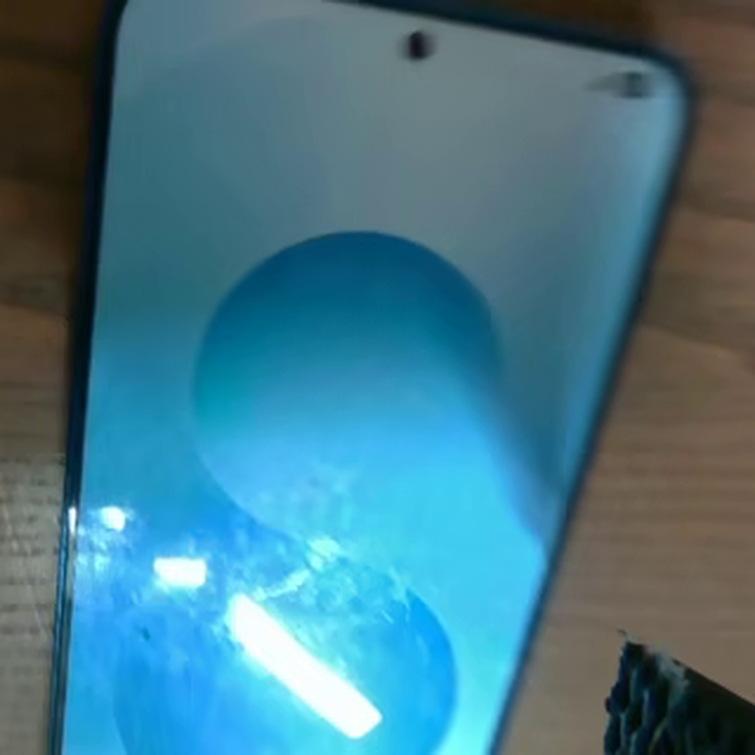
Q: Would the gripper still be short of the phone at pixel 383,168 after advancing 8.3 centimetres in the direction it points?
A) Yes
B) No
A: B
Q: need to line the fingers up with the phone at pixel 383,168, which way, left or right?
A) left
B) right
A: B
